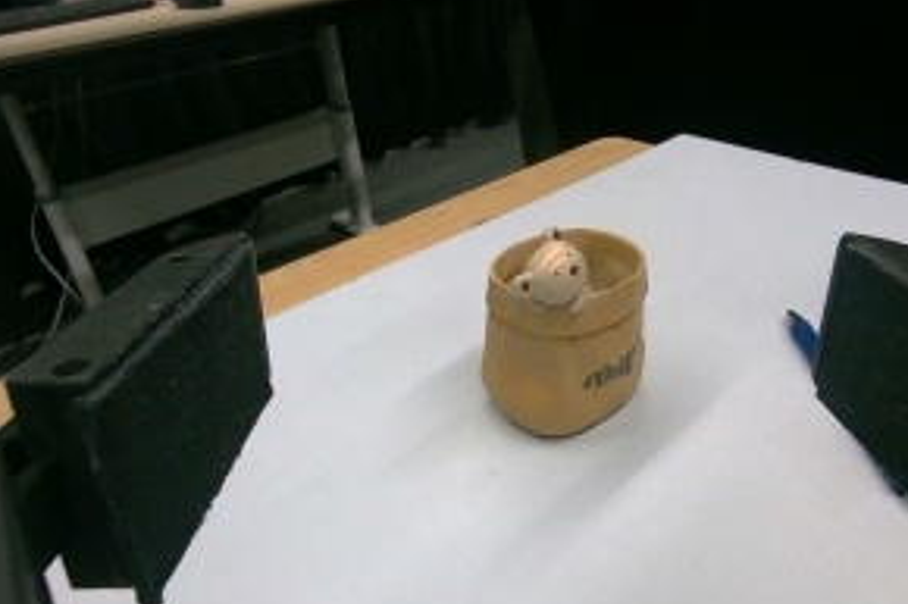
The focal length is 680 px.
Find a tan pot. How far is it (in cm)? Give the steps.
Location: (562, 336)
Edge pixels: (487, 329), (644, 336)
Apparent size = sqrt((644 - 487)^2 + (336 - 329)^2) = 157 px
Real size ≈ 7.7 cm
Distance from the camera = focal length * real size / apparent size = 680 * 7.7 / 157 = 33.4 cm
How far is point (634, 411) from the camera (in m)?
0.353
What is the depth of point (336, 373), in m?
0.400
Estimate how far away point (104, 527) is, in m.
0.068
